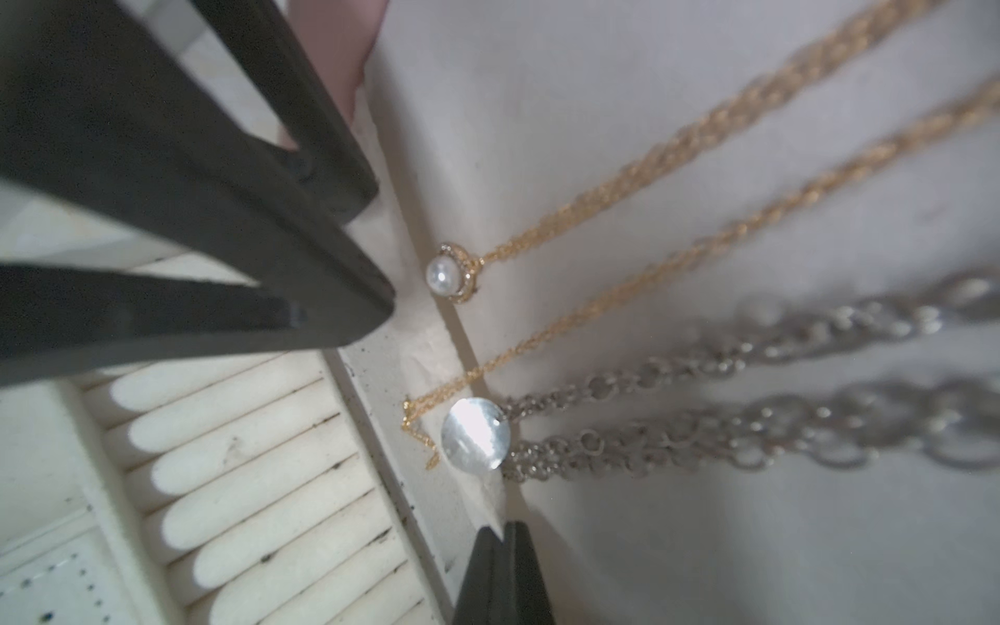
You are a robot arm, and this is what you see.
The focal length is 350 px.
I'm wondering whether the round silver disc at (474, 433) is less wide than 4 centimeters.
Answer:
yes
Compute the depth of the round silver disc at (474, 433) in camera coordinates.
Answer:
9.1 centimeters
